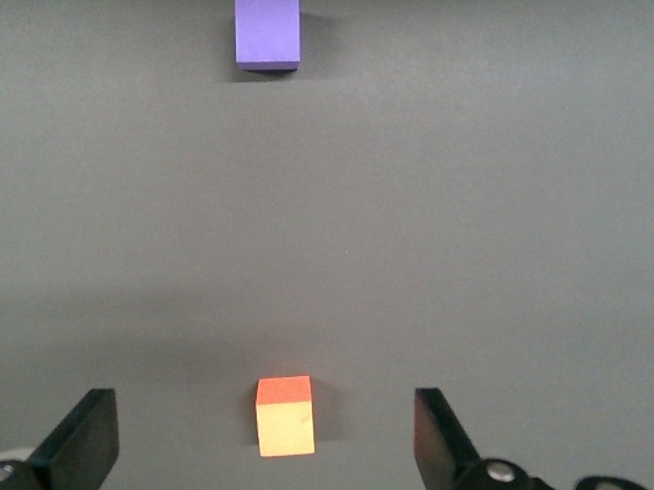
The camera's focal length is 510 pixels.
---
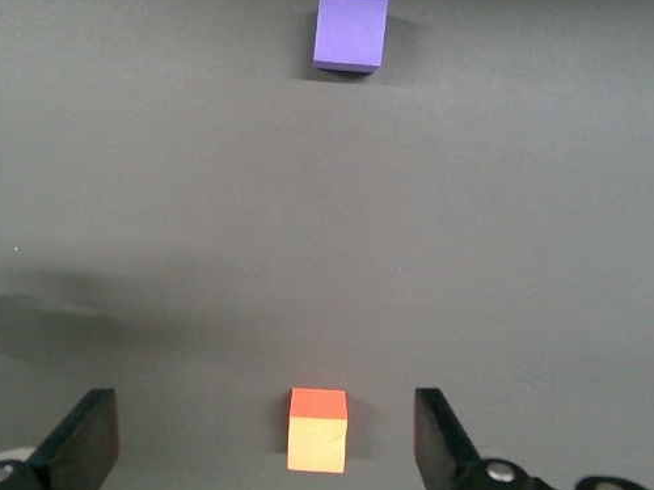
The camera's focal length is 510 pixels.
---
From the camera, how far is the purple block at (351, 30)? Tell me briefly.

Estimated at 18 inches.

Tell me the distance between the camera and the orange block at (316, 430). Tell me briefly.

Approximately 21 inches.

